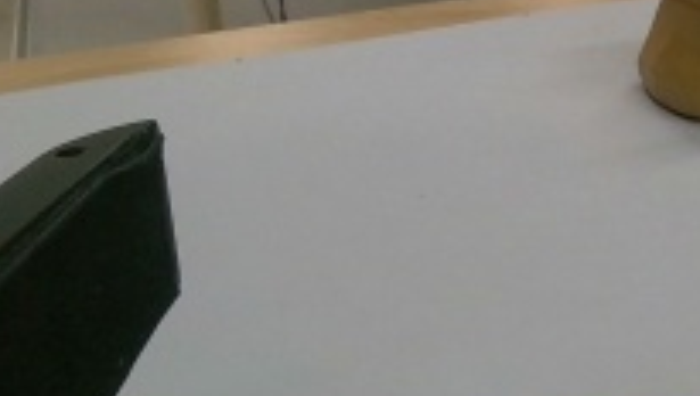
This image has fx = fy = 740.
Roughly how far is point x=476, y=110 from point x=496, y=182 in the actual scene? about 70 millimetres
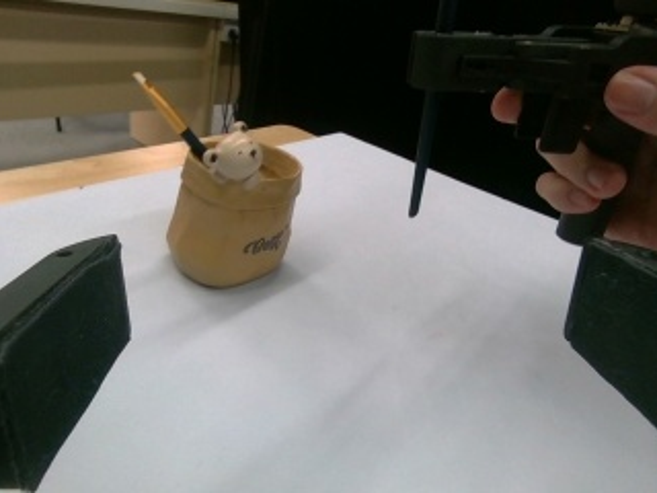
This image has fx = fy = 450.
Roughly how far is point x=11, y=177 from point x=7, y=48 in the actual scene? about 1174 millimetres
